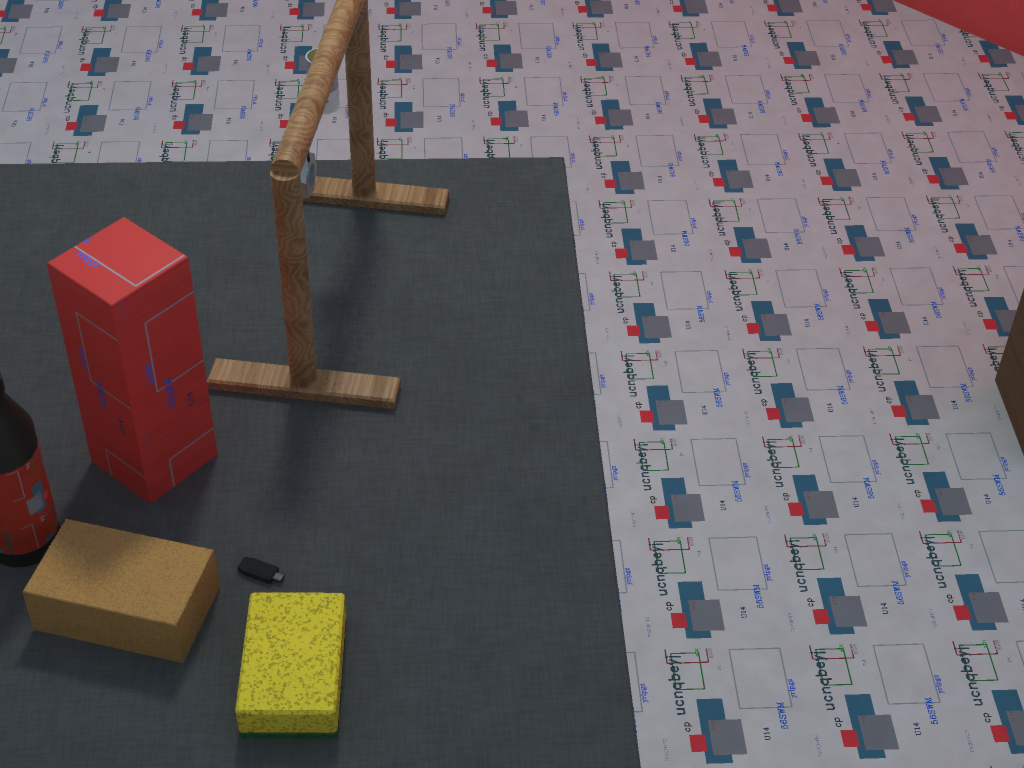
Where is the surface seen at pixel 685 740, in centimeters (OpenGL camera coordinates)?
(23.4, -48.1, -220.8)

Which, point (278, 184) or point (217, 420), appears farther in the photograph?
point (217, 420)

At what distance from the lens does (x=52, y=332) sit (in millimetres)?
1431

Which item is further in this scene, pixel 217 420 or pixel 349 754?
pixel 217 420

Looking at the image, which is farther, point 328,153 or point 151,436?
point 328,153

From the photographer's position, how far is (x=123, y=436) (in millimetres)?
1252

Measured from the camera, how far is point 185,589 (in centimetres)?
117.3

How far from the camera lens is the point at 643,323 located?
2813mm

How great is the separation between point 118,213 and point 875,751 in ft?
4.145

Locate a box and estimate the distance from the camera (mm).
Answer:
(122,590), 1171 mm

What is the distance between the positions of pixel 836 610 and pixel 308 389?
123.4 centimetres

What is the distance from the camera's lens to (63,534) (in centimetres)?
120.7

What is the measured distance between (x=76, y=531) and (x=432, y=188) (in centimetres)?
52.9

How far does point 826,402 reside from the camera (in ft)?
8.805

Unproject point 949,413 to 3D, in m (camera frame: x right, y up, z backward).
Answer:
(0.714, -0.048, -2.672)

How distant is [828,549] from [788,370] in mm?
390

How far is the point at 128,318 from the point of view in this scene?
1165 millimetres

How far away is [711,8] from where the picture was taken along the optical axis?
11.667ft
